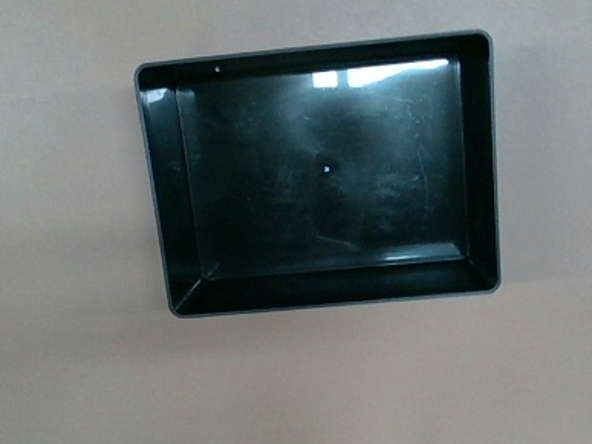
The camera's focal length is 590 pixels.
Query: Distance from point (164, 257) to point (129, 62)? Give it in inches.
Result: 8.7 in
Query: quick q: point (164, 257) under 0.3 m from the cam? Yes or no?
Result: no
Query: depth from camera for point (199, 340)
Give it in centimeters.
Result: 69.1 cm
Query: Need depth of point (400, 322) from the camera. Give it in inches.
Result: 26.1 in
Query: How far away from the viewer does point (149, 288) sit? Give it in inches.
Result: 27.0 in
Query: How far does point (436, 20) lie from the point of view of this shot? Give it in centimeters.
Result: 60.1 cm
